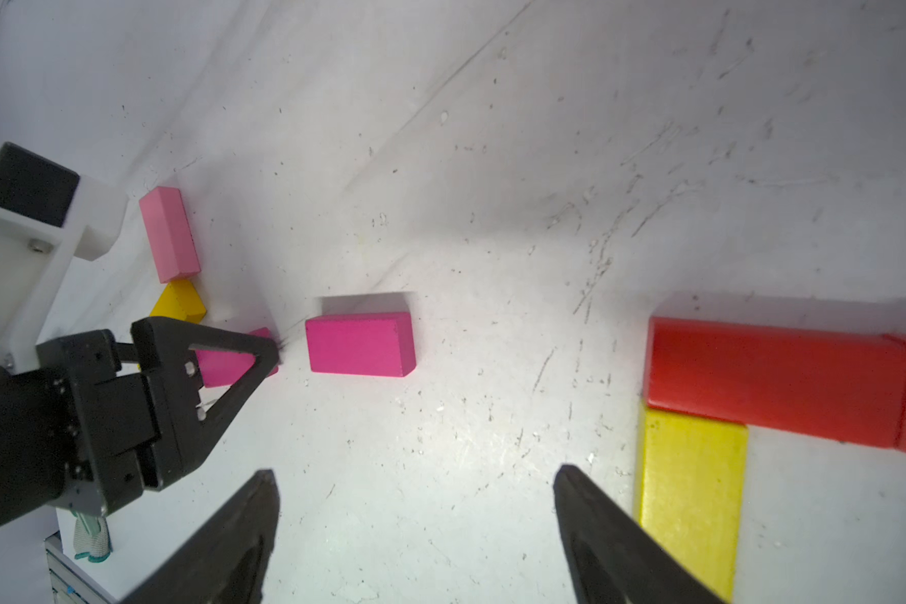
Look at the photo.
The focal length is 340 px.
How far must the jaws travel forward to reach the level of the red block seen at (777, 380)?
2.4 centimetres
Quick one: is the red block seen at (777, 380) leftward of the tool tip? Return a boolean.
False
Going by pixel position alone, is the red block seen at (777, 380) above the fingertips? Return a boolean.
True
